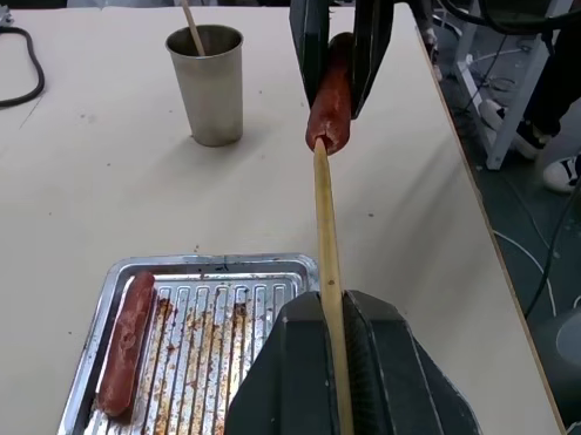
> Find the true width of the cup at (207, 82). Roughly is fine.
About 0.05 metres across.
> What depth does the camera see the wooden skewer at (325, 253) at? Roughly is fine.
Looks like 0.10 metres.
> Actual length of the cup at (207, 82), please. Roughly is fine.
It's about 0.10 metres long.
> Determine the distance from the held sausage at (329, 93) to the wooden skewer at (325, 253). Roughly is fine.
Straight line: 0.07 metres.
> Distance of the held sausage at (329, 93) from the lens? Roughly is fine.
Somewhere near 0.15 metres.
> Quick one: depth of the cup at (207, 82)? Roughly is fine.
Close to 0.38 metres.
